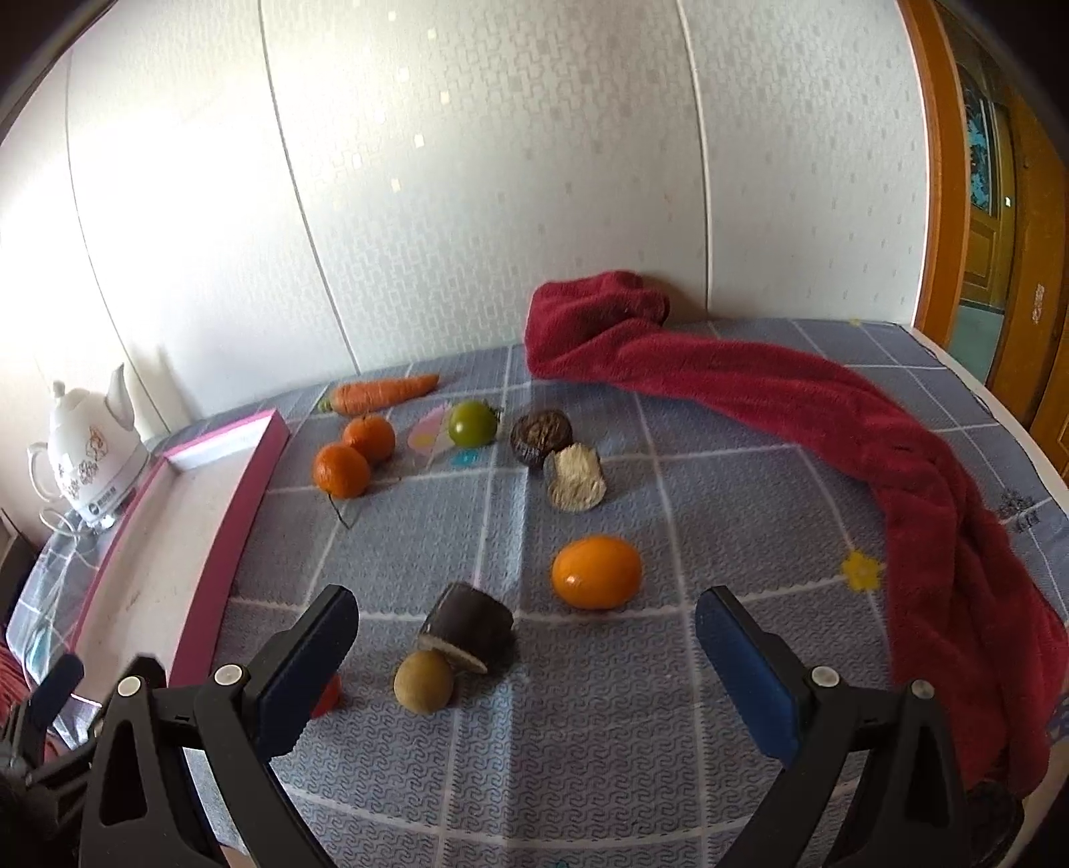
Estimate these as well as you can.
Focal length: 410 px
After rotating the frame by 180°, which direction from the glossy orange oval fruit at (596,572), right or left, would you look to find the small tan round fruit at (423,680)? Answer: right
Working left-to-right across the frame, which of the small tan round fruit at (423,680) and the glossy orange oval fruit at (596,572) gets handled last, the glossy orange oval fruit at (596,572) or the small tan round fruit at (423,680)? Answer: the glossy orange oval fruit
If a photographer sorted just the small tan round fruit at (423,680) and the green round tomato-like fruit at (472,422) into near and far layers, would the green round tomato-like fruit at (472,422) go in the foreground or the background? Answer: the background
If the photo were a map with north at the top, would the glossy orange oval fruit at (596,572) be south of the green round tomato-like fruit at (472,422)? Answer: yes
